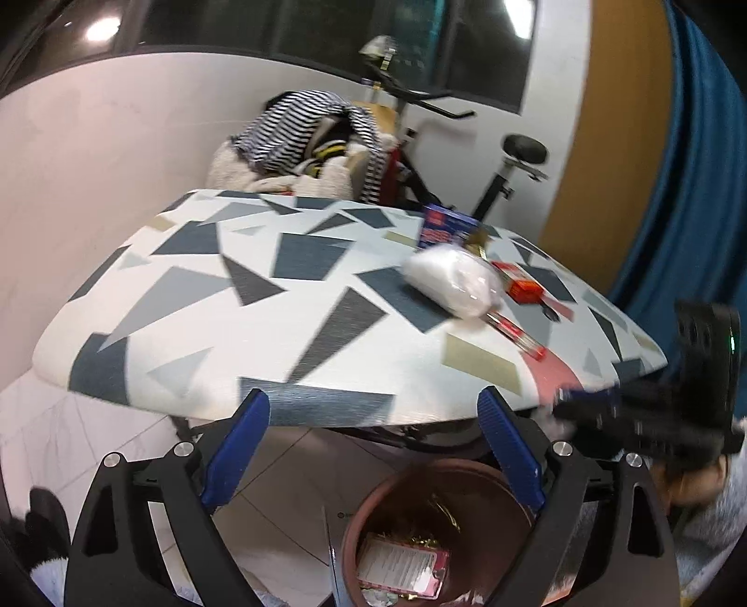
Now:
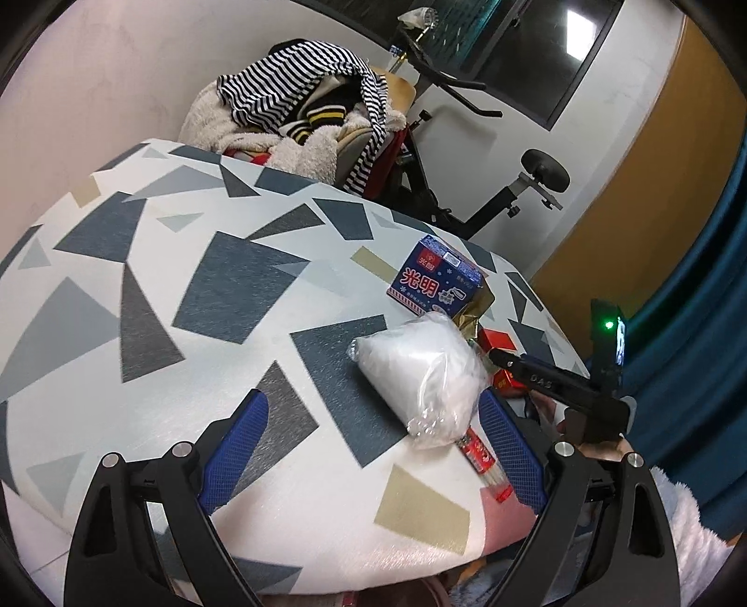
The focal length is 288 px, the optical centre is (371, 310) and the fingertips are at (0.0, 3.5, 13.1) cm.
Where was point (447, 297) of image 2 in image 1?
[455, 239]
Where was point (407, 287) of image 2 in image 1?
[428, 243]
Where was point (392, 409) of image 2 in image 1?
[435, 301]
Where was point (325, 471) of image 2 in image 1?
[398, 337]
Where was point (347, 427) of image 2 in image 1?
[407, 314]
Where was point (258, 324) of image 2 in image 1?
[329, 271]
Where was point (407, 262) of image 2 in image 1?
[422, 224]
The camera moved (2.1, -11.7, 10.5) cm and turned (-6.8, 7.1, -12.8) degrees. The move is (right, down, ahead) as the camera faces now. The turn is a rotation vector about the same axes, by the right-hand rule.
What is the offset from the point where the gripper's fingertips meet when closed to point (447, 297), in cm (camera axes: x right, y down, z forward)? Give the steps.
Match in image 1: (455, 239)
Lens distortion: small
With the camera's turn undone = (455, 239) rotated by (6.8, -7.1, 12.8) degrees = (437, 221)
Shift in y = 221 - 297 = -76 px
Pixels from centre = 221 - 310 = -89 px
Depth = (focal length * move down - pixels from centre * move ahead) / shift = (288 * (-11.7) - (-89) * 10.5) / (-76) = (-3369.6 - (-934.5)) / (-76) = -2435.1 / (-76) = 32.0 cm
Right of the camera = (x - centre x) * depth / focal length = (447 - 371) * 32.0 / 288 = 8.4 cm
Down from the camera = (y - centre y) * depth / focal length = (297 - 310) * 32.0 / 288 = -1.4 cm
Offset = (right, down, depth) - fingertips = (8.4, -1.4, 32.0) - (0.0, 3.5, 13.1) = (8.4, -4.9, 18.9) cm
If I closed now, would that point be between the fingertips? no
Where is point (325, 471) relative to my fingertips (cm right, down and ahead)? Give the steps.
Match in image 1: (398, 337)
Lens distortion: too large to triangulate
Depth: about 17.4 cm
Right of the camera: about -3.2 cm
Down from the camera: about 11.1 cm
Offset = (right, down, depth) - fingertips = (-3.2, 11.1, 17.4) - (0.0, 3.5, 13.1) = (-3.2, 7.6, 4.3) cm
If I closed now, would that point be between the fingertips? no
